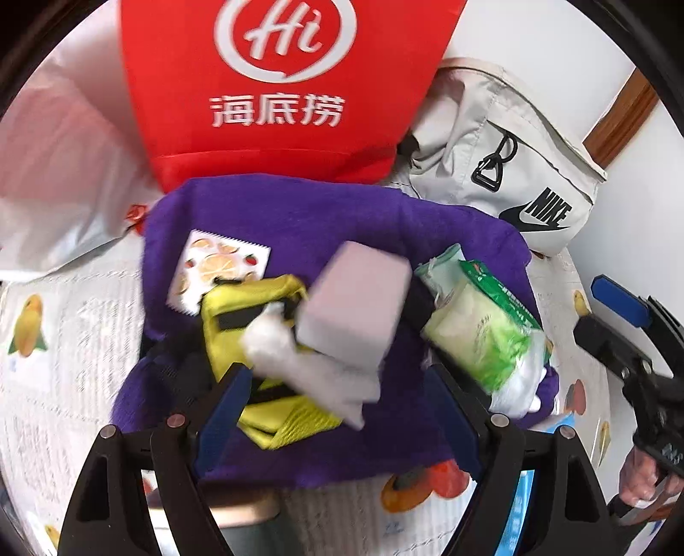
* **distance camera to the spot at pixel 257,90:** 131 millimeters
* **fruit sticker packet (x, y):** 219,264
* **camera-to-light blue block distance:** light blue block not found
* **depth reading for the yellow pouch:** 143 millimeters
